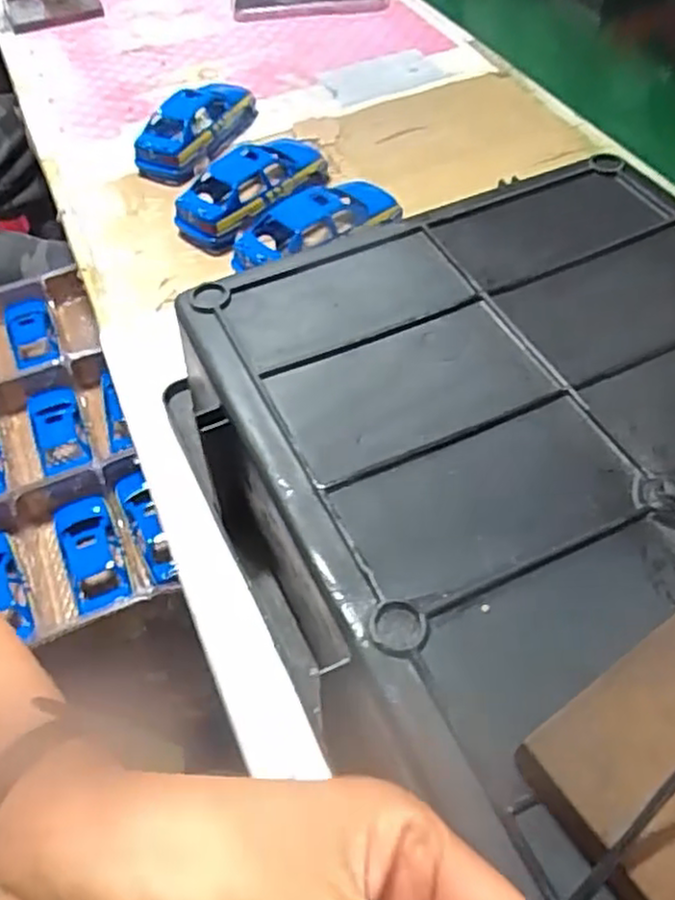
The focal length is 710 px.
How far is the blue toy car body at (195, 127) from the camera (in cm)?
60.5
